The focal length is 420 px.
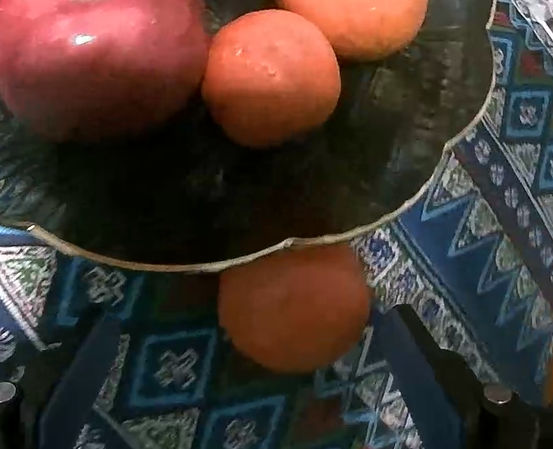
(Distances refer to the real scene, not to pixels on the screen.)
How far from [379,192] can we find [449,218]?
0.08 meters

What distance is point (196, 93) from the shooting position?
11.9 cm

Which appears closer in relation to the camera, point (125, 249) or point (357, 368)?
point (125, 249)

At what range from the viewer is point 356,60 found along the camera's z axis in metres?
0.14

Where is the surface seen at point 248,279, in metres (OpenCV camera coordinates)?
(-0.008, 0.015, 0.114)

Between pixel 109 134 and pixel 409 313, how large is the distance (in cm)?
9.4

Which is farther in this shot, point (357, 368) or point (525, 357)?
point (525, 357)

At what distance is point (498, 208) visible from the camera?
0.18 meters

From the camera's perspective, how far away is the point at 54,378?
0.07 meters

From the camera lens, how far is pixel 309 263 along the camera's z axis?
114mm

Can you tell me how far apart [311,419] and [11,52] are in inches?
6.12

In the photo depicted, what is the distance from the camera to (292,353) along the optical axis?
0.11 metres

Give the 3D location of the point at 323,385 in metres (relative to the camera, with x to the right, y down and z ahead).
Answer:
(0.019, 0.062, 0.151)

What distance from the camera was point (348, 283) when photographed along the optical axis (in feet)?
0.39

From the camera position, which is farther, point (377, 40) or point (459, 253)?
point (459, 253)

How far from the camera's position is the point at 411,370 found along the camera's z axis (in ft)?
0.31

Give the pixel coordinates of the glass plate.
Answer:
(420, 148)

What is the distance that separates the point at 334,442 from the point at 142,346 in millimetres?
85
